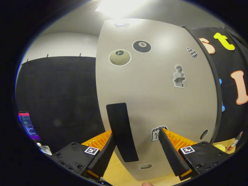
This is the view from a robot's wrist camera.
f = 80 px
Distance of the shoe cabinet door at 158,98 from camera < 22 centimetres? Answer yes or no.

Yes.

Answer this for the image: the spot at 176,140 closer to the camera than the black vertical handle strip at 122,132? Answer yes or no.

Yes.

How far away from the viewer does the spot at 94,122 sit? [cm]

Approximately 87.5 centimetres.

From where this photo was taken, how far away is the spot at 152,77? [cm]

Approximately 15.3 centimetres.

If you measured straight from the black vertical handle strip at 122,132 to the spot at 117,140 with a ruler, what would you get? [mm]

Approximately 20 millimetres.

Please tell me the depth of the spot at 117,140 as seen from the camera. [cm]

Approximately 11.0 centimetres.

